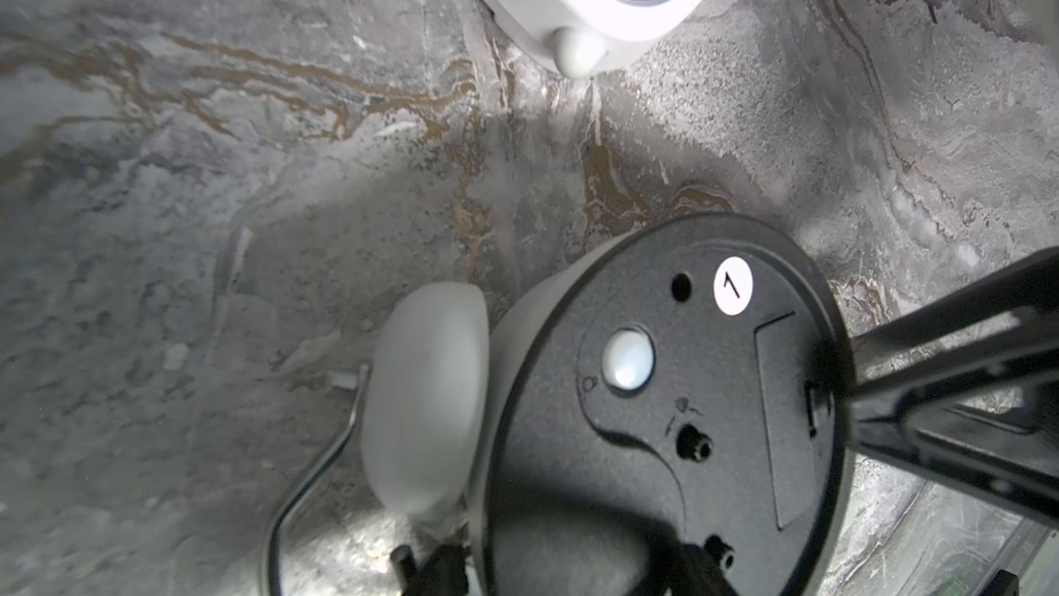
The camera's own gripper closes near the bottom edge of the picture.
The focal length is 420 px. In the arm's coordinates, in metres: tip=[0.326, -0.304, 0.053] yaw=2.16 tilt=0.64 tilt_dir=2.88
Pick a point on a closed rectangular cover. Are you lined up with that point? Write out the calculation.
Closed rectangular cover: at (786, 422)
Spot straight below the gripper: (571, 573)
Error right in the image ~ 0.062 m
Error up in the image ~ 0.027 m
Image right, in the arm's axes = (cos(yaw), sin(yaw)) = (cos(2.16), sin(2.16)) = (-0.556, 0.831)
Image up, in the arm's axes = (-sin(yaw), cos(yaw)) = (-0.831, -0.556)
Move = error right * image right + error up * image up = 0.062 * (-0.556, 0.831) + 0.027 * (-0.831, -0.556) = (-0.057, 0.037) m
Target = tip + move = (0.326, -0.304) + (-0.057, 0.037) = (0.269, -0.267) m
Distance to move = sqrt((-0.057)**2 + 0.037**2) = 0.068 m
Lined up (within 0.02 m)? 0.068 >= 0.02, so no
